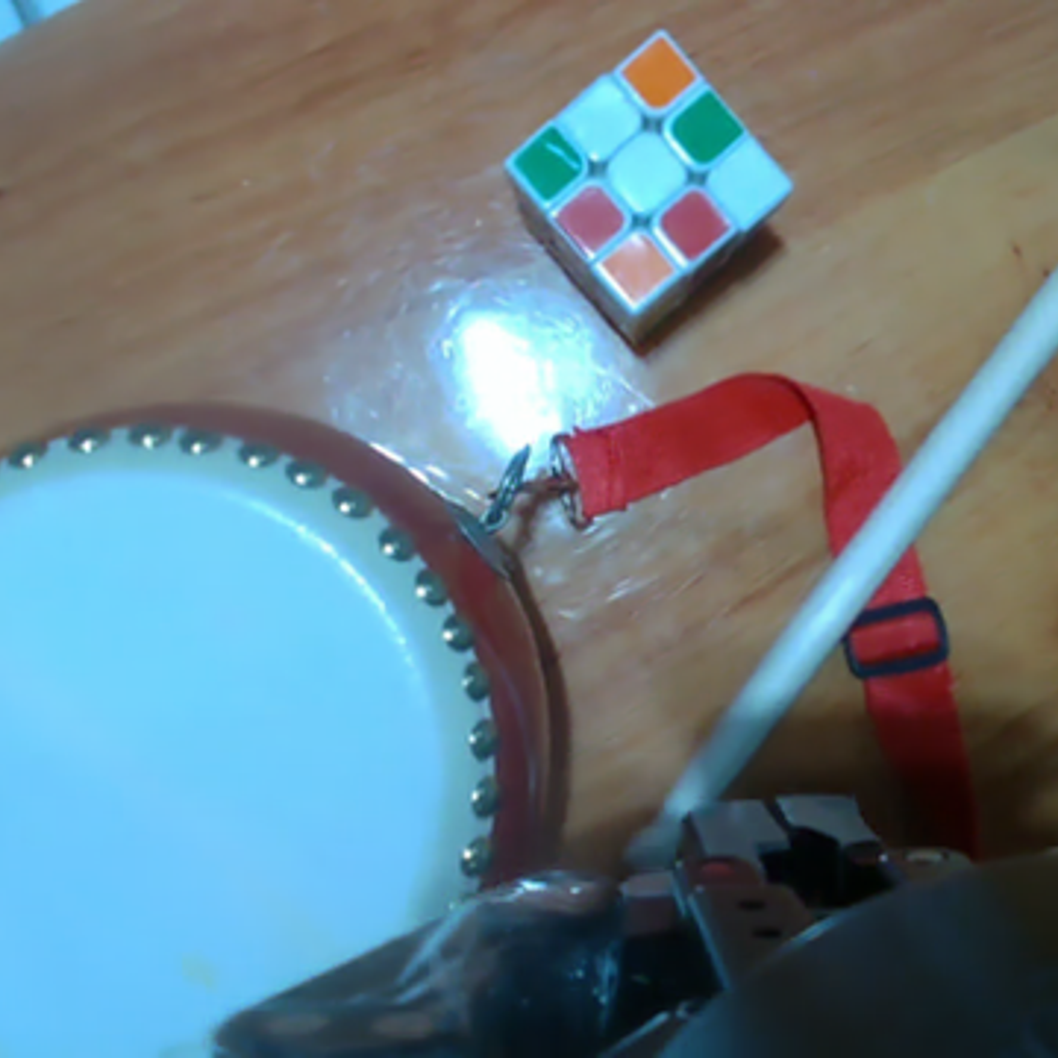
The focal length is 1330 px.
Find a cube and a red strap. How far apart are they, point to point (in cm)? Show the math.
Cube: pixel (650, 180), depth ≈ 35.2 cm
Red strap: pixel (703, 430), depth ≈ 40.4 cm
Difference in the image plane ≈ 6.5 cm
Depth difference = 40.4 - 35.2 = 5.2 cm
Total distance = sqrt(difference in the image plane^2 + depth difference^2) = sqrt(6.5^2 + 5.2^2) = 8.3 cm
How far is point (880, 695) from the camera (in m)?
0.402
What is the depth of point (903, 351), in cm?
40.5
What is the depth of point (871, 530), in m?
0.396
